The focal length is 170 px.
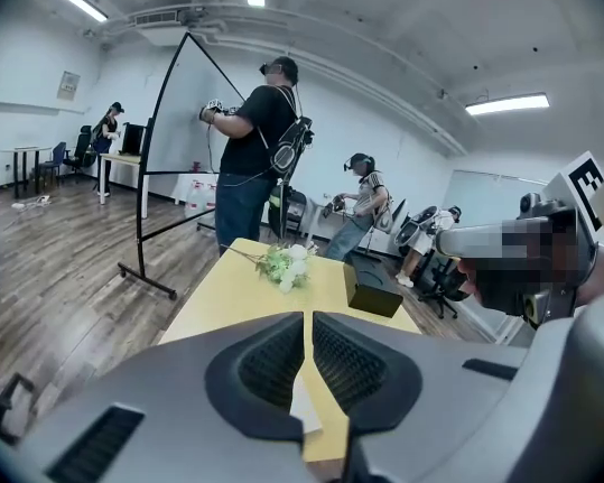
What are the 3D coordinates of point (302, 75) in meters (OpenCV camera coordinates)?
(-0.027, -2.993, 2.287)

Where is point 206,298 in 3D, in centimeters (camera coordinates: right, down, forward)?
(-21.7, 13.3, 35.5)

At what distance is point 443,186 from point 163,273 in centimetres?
529.8

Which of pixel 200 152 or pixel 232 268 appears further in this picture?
pixel 200 152

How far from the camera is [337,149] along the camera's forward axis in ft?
9.42

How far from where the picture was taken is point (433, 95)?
2.12 m

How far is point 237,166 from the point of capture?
99.9cm

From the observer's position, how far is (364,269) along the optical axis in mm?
552

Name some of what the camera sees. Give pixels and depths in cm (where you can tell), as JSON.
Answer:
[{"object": "glasses case", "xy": [300, 399]}, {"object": "person", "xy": [256, 148], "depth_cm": 96.5}, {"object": "table", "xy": [221, 287], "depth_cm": 40.2}, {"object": "flowers", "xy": [285, 265], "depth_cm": 43.2}]

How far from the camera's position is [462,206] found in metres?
2.71

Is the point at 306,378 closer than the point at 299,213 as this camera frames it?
Yes

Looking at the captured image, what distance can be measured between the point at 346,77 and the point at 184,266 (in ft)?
11.40

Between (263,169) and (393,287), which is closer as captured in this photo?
(393,287)

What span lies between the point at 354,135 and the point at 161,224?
3.54 m

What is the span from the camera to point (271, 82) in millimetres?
915

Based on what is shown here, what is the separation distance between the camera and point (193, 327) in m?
0.28

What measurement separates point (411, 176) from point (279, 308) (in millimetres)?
4011

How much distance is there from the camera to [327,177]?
303.3 centimetres
